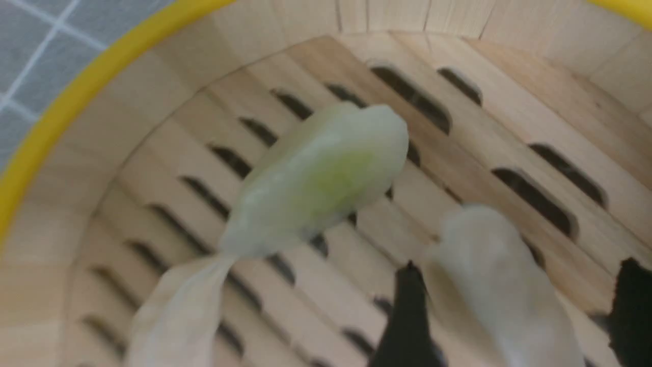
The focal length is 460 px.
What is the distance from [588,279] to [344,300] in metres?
0.075

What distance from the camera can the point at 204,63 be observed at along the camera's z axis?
14.2 cm

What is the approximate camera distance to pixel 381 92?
0.153 m

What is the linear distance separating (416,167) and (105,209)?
4.04 inches

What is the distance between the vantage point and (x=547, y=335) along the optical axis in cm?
13.4

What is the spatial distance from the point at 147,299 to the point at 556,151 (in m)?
0.137

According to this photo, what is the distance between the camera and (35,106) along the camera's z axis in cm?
20.8

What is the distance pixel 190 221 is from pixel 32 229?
43 mm

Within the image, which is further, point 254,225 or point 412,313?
point 254,225

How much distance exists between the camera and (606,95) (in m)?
0.146

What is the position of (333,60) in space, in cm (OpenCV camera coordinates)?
(-0.1, -4.4, 15.4)

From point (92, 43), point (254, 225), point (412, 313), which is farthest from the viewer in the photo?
point (92, 43)

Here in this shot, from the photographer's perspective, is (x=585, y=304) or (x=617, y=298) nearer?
(x=617, y=298)

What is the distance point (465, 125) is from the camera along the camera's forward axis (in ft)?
0.497

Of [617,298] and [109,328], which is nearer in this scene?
[617,298]

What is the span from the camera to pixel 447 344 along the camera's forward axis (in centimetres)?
14.1

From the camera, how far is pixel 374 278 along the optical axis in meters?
0.146

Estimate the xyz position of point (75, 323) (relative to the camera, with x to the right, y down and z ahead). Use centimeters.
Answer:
(-8.1, 4.1, 14.5)

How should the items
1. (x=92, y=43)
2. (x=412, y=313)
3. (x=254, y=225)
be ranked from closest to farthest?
(x=412, y=313) < (x=254, y=225) < (x=92, y=43)

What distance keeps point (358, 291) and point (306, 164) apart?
0.149 feet

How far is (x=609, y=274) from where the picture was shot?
5.59 inches

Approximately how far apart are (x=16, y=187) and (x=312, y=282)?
85 mm

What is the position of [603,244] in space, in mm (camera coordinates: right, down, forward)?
(83, 16, 144)
